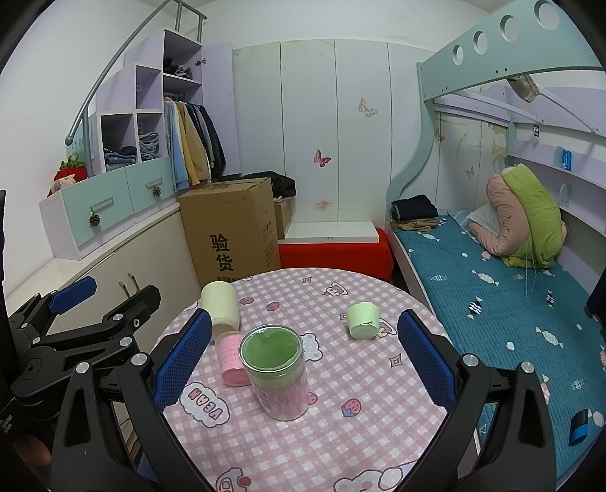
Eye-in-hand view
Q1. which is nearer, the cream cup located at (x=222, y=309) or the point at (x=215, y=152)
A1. cream cup located at (x=222, y=309)

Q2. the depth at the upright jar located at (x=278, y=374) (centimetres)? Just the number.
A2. 20.0

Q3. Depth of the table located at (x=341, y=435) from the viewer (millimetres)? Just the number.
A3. 225

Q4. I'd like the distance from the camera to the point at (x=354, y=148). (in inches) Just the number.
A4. 61.2

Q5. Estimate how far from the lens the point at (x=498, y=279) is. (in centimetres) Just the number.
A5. 87.7

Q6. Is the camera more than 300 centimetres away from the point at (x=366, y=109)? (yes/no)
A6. no

